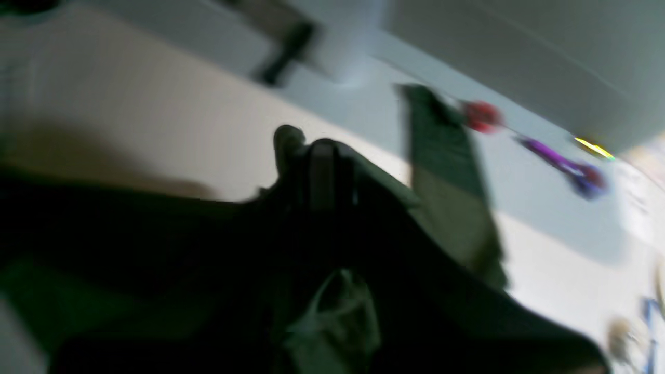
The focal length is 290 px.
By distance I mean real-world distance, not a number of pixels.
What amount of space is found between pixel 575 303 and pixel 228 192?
0.482 m

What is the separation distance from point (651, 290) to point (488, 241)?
29.8cm

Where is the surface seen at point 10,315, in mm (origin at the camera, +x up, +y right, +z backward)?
(-100, -253, -217)

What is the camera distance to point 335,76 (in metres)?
0.393

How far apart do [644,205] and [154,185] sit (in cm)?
76.0

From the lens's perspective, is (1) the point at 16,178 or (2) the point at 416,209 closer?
(1) the point at 16,178

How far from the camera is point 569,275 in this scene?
0.402 metres

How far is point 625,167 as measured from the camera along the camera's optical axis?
51.1 centimetres

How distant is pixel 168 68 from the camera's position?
34.4cm

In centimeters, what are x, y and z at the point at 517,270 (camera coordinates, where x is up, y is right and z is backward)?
(-11.2, 24.8, -38.2)

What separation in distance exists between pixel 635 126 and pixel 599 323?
1.022ft

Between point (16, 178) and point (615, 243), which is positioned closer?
point (16, 178)

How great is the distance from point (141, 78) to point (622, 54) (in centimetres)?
60.7

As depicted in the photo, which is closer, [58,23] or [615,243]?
[58,23]

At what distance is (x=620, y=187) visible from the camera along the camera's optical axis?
1.606 ft

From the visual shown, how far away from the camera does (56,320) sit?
22.5cm

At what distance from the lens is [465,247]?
0.368 meters

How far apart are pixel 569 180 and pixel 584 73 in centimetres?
16.4

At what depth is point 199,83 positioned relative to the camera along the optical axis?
0.349 meters

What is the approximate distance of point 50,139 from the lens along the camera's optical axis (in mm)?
282

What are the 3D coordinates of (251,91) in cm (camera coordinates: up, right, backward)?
(12.4, -10.6, -36.7)
